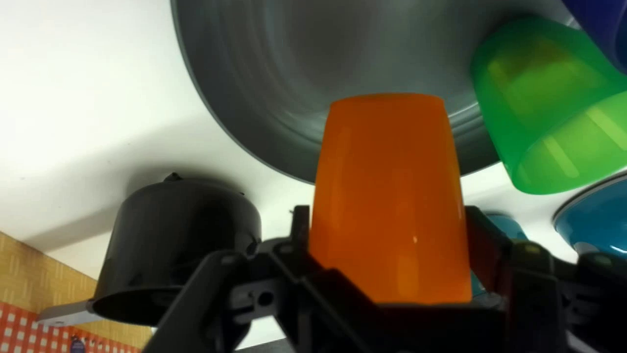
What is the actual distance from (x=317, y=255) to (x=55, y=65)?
16.7cm

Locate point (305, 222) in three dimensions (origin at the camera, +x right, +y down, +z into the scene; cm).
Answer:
(-0.4, 1.8, 14.2)

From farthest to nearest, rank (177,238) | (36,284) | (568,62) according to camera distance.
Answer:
(36,284) > (177,238) > (568,62)

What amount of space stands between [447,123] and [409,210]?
47mm

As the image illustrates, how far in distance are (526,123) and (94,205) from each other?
0.972 feet

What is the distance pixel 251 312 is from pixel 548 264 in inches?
3.73

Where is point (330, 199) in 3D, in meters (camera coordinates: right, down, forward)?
(0.006, 0.009, 0.143)

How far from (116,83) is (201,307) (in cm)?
15.9

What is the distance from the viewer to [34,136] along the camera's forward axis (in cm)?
21.9

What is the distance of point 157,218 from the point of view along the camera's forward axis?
0.236m

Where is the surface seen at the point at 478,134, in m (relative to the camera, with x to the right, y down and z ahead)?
(0.118, -0.031, 0.259)

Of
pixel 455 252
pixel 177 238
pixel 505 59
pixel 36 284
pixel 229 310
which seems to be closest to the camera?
pixel 229 310

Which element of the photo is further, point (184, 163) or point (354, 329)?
point (184, 163)

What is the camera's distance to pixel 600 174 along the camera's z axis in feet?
0.655

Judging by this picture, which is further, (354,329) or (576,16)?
(576,16)

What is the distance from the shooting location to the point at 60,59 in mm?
183

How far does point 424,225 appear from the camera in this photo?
0.134 meters

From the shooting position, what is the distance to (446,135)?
15.2 centimetres

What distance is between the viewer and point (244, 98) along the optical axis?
20.4 centimetres

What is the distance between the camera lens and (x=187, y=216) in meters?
0.239

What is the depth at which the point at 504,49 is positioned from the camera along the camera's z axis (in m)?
0.192

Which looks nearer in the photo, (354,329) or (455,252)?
(354,329)

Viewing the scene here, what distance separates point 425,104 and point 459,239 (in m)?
0.057
